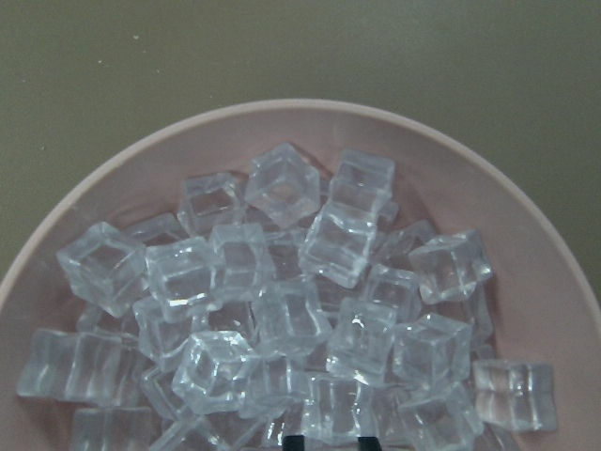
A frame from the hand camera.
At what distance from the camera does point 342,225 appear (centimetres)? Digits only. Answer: 17.1
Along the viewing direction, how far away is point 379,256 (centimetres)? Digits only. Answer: 17.9
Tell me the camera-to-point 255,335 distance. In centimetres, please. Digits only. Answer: 16.4
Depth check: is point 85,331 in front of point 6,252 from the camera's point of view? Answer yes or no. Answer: yes
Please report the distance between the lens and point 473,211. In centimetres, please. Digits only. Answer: 17.5
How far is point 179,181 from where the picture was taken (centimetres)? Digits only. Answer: 16.1
